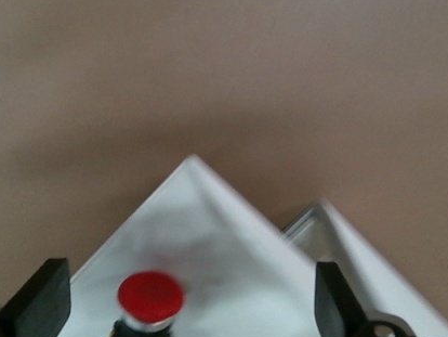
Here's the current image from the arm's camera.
Q: Is the gripper lined up with the red button at (x=150, y=296) to within 0.048 m? Answer yes or no.
A: No
